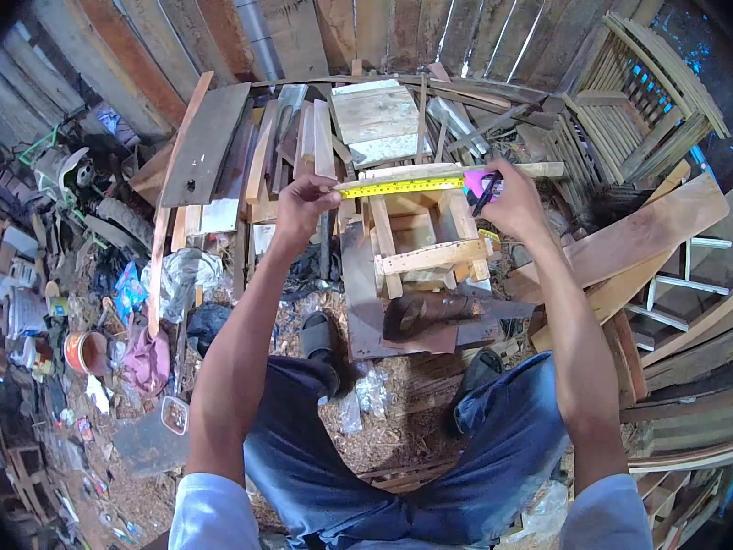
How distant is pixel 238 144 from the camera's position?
0.679m

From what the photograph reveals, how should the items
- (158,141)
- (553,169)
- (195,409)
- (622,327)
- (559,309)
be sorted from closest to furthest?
(195,409) → (559,309) → (553,169) → (622,327) → (158,141)

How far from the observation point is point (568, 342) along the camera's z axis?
0.238m

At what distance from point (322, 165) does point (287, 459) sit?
67.9cm

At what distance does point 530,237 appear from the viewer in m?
0.277

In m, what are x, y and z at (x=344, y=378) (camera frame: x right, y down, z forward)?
(-0.060, 0.289, 0.749)

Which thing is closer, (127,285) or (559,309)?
(559,309)

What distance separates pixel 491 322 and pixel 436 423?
14.05 inches

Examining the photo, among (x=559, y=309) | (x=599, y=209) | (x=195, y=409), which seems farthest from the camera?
(x=599, y=209)

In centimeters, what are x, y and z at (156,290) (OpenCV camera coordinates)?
(-69.4, 5.0, 74.5)

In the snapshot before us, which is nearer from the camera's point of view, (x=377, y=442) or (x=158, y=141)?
(x=377, y=442)

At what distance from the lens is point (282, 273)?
1.156 ft

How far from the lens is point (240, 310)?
0.296 metres

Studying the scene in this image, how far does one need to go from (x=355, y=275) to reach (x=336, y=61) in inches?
34.70

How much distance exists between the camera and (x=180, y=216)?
715mm

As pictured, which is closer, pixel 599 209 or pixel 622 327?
pixel 622 327

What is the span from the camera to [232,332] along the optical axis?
0.916 ft

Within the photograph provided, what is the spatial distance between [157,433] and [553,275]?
3.326ft

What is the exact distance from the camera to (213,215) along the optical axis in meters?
0.700

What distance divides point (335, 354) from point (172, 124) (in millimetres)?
1224

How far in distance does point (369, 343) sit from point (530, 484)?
1.321ft

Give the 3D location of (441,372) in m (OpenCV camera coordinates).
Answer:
(0.207, 0.269, 0.734)

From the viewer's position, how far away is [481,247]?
1.291 feet
